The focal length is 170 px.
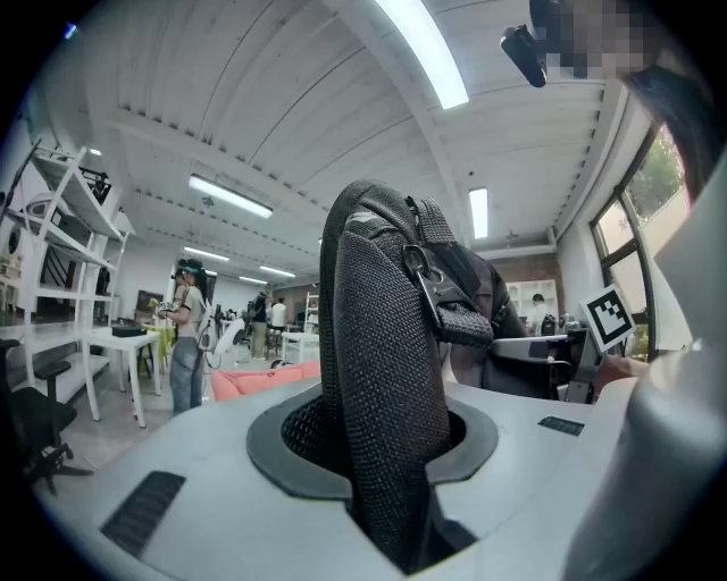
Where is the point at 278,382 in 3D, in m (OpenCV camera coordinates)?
(-0.471, 0.500, 0.795)

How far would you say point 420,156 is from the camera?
5.203 ft

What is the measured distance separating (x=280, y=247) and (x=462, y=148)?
4422 millimetres

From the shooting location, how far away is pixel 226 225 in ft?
9.899

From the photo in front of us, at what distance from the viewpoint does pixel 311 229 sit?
3358mm

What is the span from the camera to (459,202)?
6.691 feet

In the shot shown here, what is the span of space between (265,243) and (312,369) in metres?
4.111

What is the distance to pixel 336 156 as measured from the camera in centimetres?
165.5

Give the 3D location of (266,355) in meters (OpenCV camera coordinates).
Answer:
(-2.541, 1.670, 3.824)

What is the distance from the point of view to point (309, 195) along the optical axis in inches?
92.20

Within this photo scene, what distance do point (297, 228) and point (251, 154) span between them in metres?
1.847

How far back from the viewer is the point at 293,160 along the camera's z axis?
5.510ft

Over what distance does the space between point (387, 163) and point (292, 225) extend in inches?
88.97

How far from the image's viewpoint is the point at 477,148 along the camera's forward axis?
4.333ft

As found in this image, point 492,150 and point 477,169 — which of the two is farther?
point 477,169

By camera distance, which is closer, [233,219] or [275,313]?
[233,219]

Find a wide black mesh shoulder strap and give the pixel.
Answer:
(382, 432)

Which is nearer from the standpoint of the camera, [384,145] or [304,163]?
[384,145]
